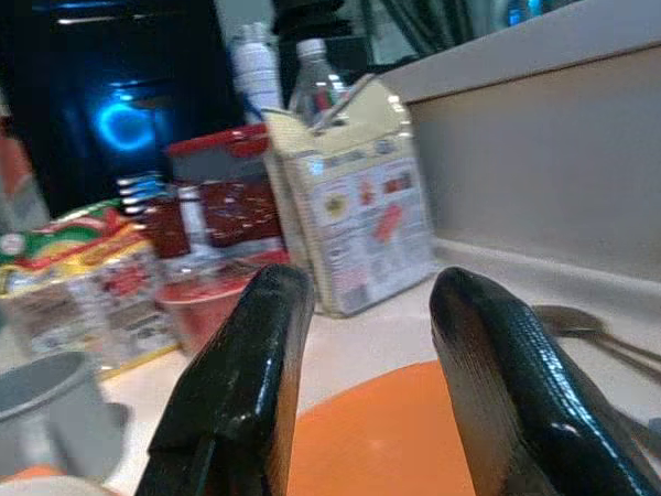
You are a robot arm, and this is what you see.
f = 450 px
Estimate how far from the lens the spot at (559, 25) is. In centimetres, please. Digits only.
29.9
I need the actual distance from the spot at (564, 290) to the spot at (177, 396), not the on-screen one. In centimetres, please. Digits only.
40.0
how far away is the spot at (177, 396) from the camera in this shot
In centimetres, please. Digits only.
6.3
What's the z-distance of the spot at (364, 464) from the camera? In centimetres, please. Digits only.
26.0
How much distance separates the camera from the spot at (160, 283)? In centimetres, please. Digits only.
47.4
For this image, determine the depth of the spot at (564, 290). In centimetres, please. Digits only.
39.2
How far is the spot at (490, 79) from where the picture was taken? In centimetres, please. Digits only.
36.8
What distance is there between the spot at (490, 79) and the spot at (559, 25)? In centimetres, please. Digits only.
7.4
